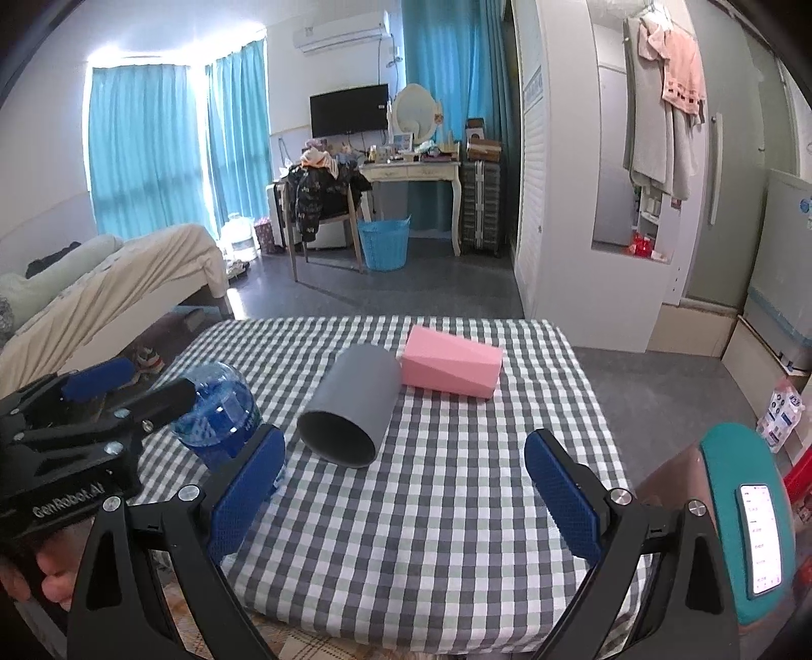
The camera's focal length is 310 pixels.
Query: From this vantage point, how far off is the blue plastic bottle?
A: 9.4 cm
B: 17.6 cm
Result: B
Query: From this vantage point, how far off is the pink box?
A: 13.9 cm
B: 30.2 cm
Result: B
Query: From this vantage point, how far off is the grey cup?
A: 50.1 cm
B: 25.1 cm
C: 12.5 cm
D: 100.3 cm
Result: B
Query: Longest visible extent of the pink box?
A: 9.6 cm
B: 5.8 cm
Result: A
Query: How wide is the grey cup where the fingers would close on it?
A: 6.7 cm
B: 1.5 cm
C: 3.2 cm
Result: A
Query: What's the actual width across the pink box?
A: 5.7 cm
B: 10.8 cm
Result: A
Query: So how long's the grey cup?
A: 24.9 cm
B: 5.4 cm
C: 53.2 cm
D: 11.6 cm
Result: D
